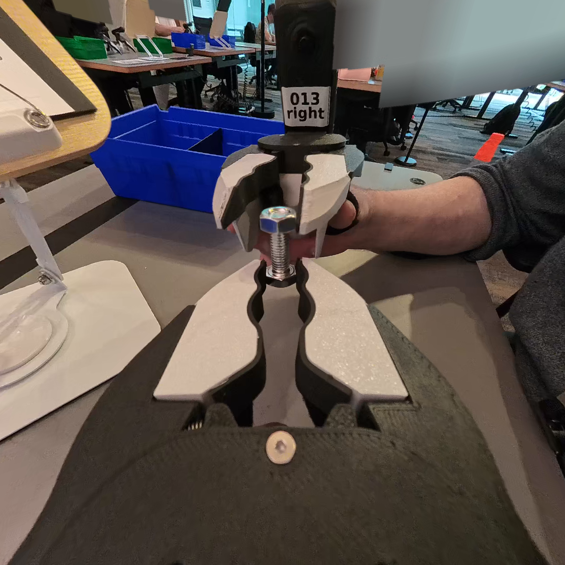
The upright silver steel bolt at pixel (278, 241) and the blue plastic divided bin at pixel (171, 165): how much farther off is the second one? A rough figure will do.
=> The depth of the blue plastic divided bin at pixel (171, 165) exceeds that of the upright silver steel bolt at pixel (278, 241) by 9 in.
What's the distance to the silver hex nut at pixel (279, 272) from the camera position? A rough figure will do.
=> In this image, the depth of the silver hex nut at pixel (279, 272) is roughly 5 in.
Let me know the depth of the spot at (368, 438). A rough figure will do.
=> The spot at (368, 438) has a depth from the camera of 2 in.
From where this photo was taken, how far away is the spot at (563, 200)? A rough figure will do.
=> The spot at (563, 200) sits 10 in from the camera.
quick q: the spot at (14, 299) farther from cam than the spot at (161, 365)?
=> Yes
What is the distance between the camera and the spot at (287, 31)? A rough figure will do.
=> The camera's distance to the spot at (287, 31) comes out to 6 in.
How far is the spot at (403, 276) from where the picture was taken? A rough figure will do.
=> The z-distance from the camera to the spot at (403, 276) is 13 in.
